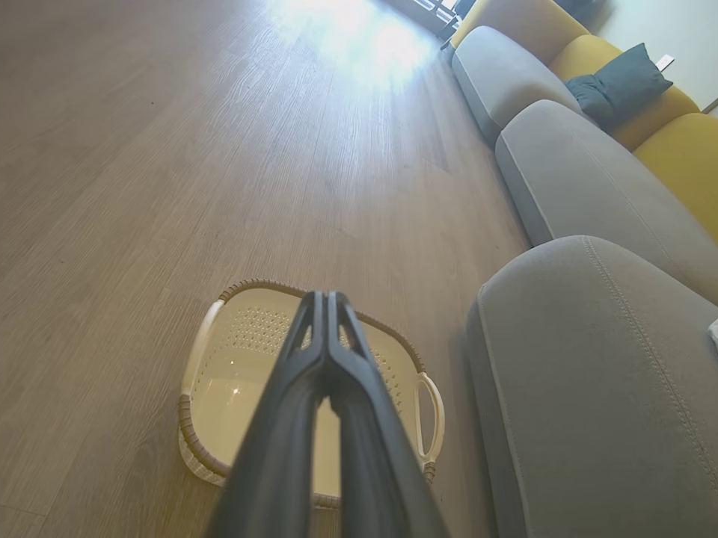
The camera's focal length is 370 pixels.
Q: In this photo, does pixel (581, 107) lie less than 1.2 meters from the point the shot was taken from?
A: no
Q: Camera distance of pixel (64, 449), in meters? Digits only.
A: 0.37
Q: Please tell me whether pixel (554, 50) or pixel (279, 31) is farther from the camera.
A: pixel (554, 50)
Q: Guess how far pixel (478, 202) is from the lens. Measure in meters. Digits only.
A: 1.35
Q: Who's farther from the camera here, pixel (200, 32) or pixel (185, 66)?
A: pixel (200, 32)
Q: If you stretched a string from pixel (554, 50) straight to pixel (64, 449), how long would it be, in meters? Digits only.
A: 3.00
